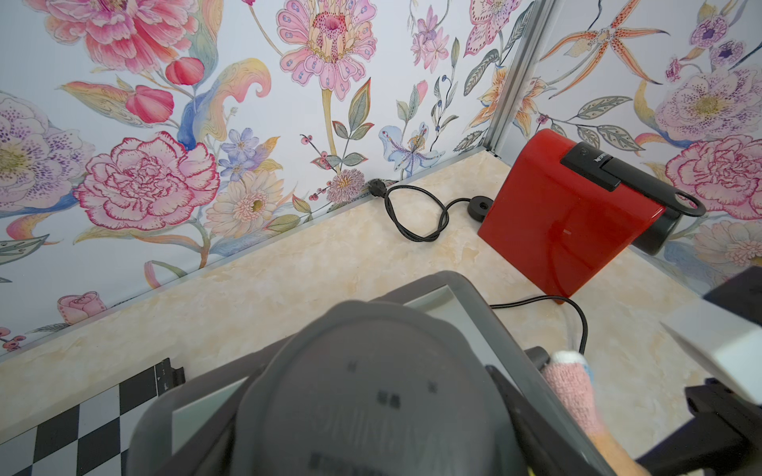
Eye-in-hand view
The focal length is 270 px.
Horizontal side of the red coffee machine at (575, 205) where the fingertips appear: left
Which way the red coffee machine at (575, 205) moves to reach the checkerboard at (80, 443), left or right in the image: left.
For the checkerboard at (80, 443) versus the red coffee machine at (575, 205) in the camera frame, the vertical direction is down.
